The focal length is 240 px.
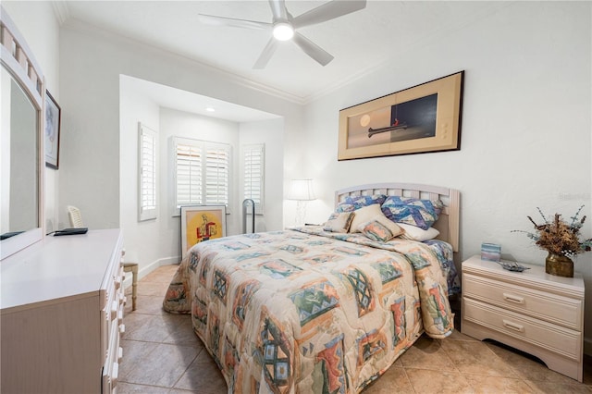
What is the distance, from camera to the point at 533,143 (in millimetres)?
2008

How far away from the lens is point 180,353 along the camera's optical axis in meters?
1.75

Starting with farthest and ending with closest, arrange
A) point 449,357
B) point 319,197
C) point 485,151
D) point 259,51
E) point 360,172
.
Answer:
point 319,197 > point 360,172 > point 259,51 > point 485,151 > point 449,357

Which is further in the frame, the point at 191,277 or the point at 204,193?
the point at 204,193

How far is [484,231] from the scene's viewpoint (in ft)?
7.52

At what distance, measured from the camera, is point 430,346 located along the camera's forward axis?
73.4 inches

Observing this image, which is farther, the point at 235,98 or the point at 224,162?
the point at 224,162

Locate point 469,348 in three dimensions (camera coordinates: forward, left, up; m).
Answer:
(1.84, -1.35, -1.17)

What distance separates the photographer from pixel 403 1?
83.3 inches

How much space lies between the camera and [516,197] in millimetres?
2098

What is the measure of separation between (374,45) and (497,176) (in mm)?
1926

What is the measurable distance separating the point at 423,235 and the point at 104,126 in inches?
138

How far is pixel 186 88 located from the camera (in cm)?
312

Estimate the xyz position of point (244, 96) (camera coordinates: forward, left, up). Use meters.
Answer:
(3.66, 0.79, 1.54)

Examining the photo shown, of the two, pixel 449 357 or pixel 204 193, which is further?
pixel 204 193

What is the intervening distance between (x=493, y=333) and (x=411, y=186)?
155 centimetres

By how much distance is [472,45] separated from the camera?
235 cm

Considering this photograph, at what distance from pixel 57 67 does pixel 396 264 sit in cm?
354

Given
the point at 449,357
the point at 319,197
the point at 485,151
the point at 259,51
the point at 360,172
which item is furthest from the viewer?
the point at 319,197

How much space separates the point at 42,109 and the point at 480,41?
358 centimetres

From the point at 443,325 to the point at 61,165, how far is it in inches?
145

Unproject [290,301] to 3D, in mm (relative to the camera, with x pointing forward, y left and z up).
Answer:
(1138, 24, -503)

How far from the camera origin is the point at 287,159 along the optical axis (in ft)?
13.8
